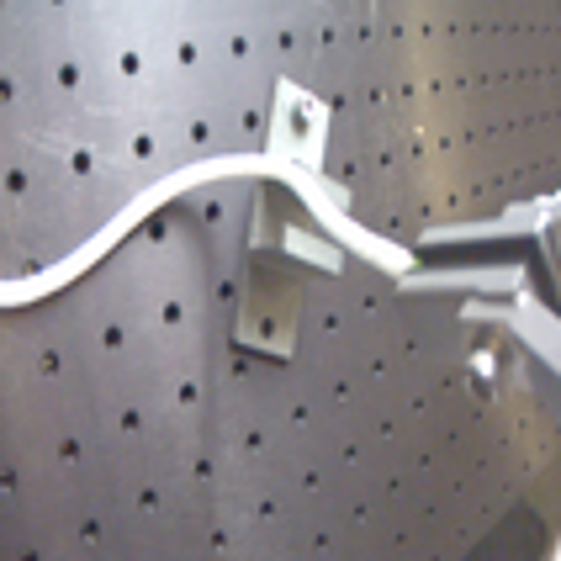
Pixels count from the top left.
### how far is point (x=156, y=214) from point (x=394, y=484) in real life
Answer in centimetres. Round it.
16 cm.

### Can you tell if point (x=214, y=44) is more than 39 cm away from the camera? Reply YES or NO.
NO.

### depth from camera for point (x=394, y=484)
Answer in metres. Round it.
0.28 m.

